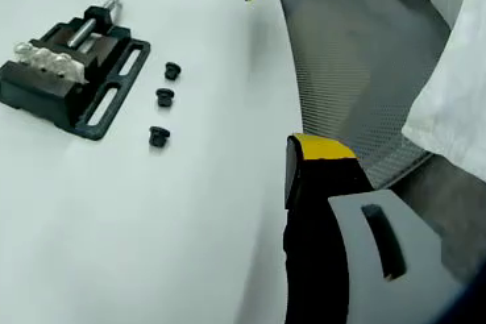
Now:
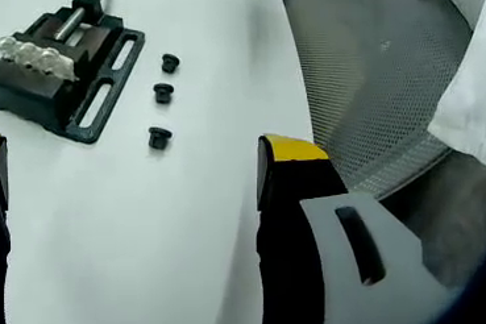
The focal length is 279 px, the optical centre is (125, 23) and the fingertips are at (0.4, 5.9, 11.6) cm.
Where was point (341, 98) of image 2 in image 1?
[335, 103]
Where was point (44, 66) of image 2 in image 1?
[57, 69]
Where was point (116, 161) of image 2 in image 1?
[120, 157]
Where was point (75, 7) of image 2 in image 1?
[87, 17]
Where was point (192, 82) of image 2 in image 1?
[192, 88]
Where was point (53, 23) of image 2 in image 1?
[66, 31]
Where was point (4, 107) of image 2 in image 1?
[19, 106]
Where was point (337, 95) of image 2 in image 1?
[332, 101]
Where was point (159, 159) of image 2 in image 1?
[159, 156]
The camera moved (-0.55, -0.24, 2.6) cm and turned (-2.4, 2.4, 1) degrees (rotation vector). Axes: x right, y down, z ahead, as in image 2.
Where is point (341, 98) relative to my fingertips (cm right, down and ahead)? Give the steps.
In image 1: (335, 103)
Lens distortion: too large to triangulate
Depth by eye ≈ 21.8 cm
Right of the camera ≈ 22.5 cm
Down from the camera ≈ 7.8 cm
Offset = (right, down, depth) − fingertips = (22.5, 7.8, 21.8) − (0.4, 5.9, 11.6) = (22.1, 1.9, 10.2) cm
Would the fingertips close on that exact spot? no
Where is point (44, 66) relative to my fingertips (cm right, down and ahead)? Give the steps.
In image 1: (57, 69)
Lens distortion: small
Corrected for the turn = (57, 69) rotated by (2.4, -2.4, -1) degrees = (46, 59)
Parallax in y = 59 − 66 = -7 px, too small to triangulate
Depth by eye ≈ 22.3 cm
Right of the camera ≈ -6.8 cm
Down from the camera ≈ 3.6 cm
Offset = (right, down, depth) − fingertips = (-6.8, 3.6, 22.3) − (0.4, 5.9, 11.6) = (-7.2, -2.3, 10.7) cm
Would the fingertips close on that exact spot? no
